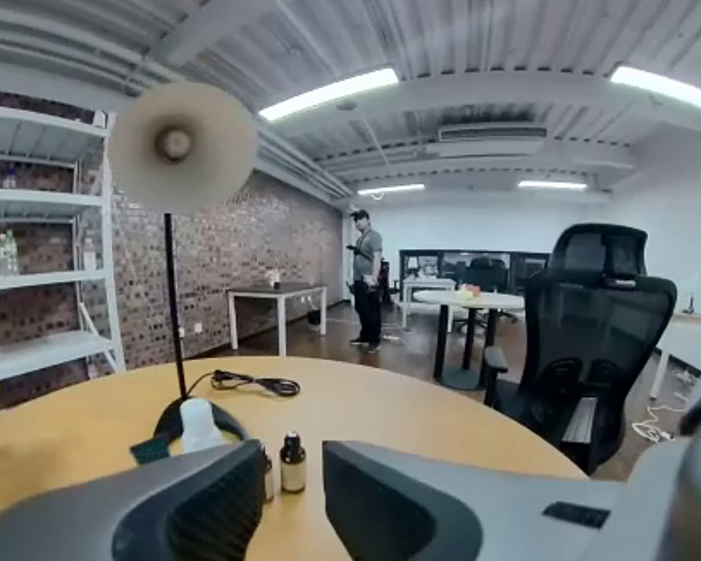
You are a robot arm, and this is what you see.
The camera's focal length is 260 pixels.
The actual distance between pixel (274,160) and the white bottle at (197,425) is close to four hundred ten centimetres.
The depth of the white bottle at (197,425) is eighteen centimetres.
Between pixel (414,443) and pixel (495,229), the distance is five hundred sixty centimetres.
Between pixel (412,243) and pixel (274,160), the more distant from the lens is pixel (412,243).
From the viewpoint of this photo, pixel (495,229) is five hundred seven centimetres away.
